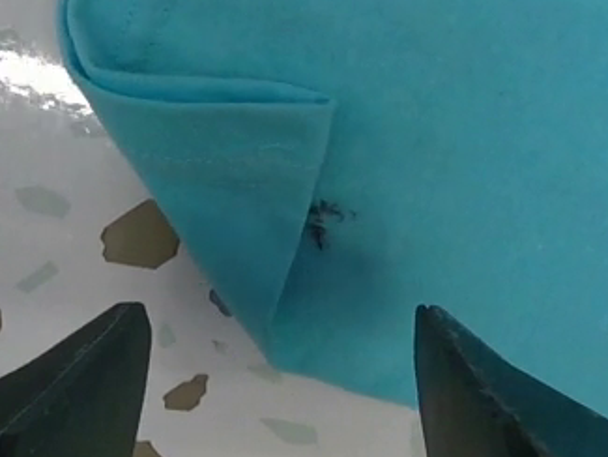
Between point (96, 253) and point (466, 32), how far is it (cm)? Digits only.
9.4
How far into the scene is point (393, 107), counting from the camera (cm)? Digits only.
15.4
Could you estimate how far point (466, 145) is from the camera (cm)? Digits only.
15.8
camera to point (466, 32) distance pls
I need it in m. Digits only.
0.148
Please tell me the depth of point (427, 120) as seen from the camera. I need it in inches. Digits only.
6.1
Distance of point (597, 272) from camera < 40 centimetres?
yes
